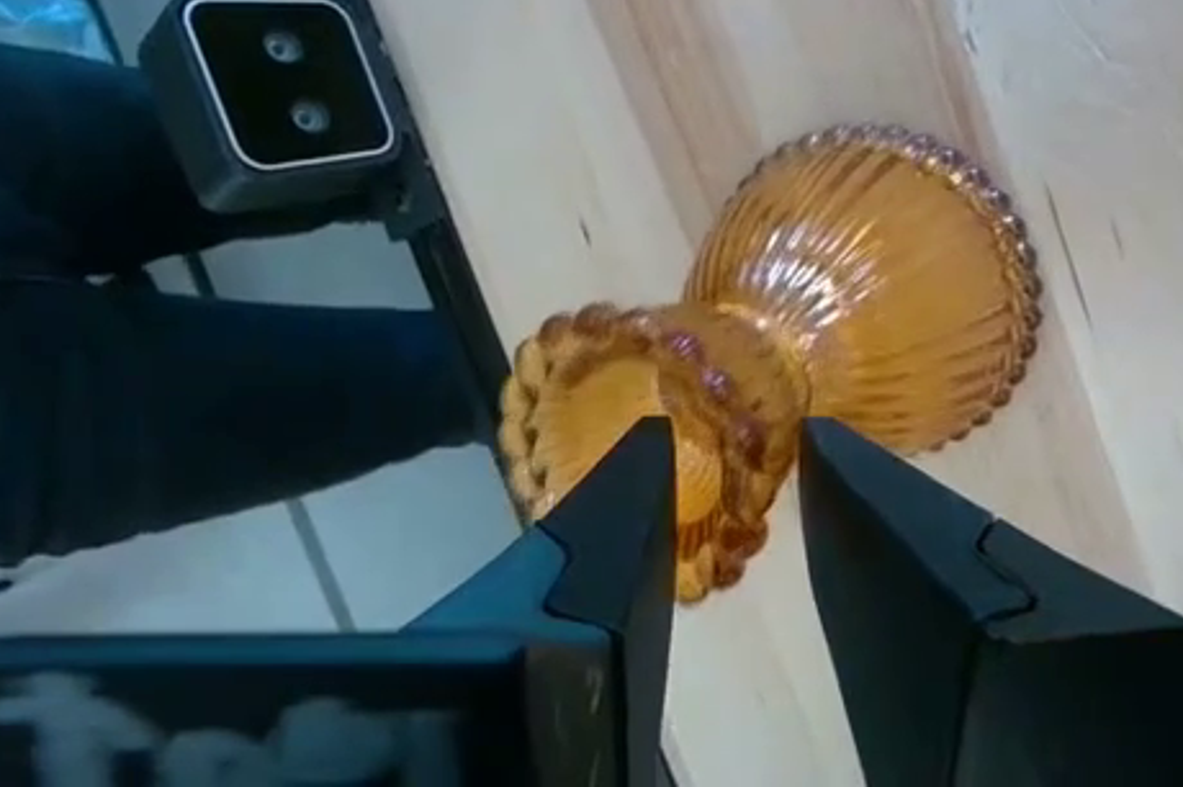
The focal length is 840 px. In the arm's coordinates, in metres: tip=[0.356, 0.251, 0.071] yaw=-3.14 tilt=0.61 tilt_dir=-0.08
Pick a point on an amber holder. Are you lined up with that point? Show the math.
Amber holder: at (821, 338)
Going straight down, the gripper lands at: (756, 464)
Error right in the picture ≈ -0.007 m (as if seen from straight overhead; perspective puts the point's pixel right of the landing spot)
Error up in the picture ≈ 0.007 m
Picture right, in the arm's axes = (cos(yaw), sin(yaw)) = (cos(-3.14), sin(-3.14)) = (-1.000, -0.002)
Picture up, in the arm's axes = (-sin(yaw), cos(yaw)) = (0.002, -1.000)
Move = error right × picture right + error up × picture up = -0.007 × (-1.000, -0.002) + 0.007 × (0.002, -1.000) = (0.007, -0.007) m
New position = tip + move = (0.356, 0.251) + (0.007, -0.007) = (0.363, 0.244) m
Length of the move = √(0.007² + (-0.007)²) = 0.010 m
Lined up (within 0.02 m)? 0.010 < 0.02, so yes
